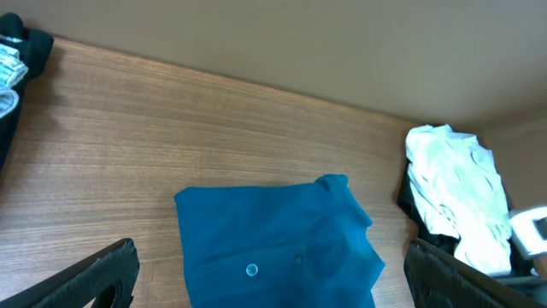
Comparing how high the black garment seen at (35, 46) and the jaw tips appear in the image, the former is higher.
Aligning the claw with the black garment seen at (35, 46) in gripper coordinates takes 27 centimeters to the left and 5 centimeters up.
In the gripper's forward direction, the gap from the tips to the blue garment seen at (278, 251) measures 20 centimeters.
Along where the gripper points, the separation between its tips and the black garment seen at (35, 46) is 26 centimeters.
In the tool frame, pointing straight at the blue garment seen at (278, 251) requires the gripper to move down.
